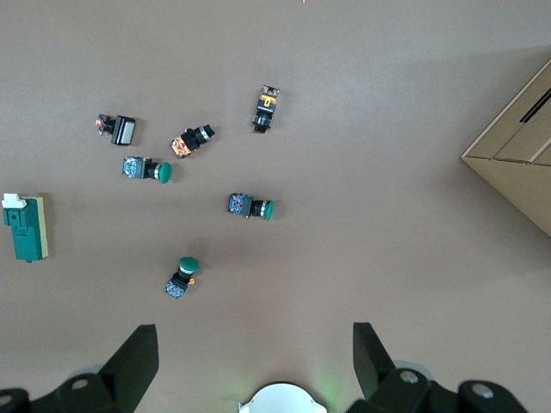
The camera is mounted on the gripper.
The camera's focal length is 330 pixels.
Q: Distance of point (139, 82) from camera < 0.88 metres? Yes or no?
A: Yes.
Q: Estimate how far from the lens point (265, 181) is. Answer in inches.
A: Around 24.3 inches.
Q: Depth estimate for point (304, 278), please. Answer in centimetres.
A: Around 65.7 centimetres.
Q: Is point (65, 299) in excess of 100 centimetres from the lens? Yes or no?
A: No.
